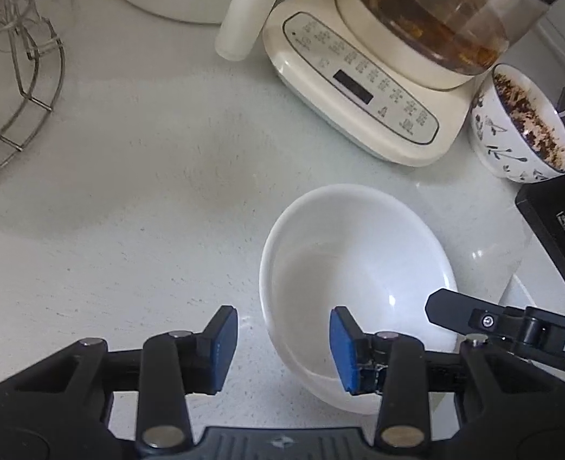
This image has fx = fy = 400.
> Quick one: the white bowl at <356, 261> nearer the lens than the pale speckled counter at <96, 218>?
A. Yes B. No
B
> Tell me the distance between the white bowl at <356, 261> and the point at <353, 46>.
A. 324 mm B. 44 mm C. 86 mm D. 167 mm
D
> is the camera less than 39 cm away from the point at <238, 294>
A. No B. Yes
B
